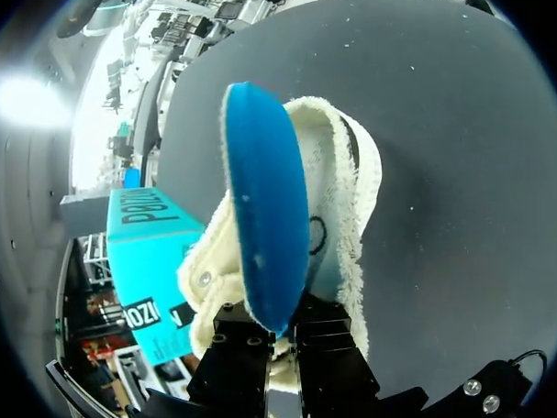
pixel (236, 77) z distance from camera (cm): 22.3
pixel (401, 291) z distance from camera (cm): 10.7
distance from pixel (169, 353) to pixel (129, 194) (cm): 37.8
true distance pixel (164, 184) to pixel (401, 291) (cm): 52.8
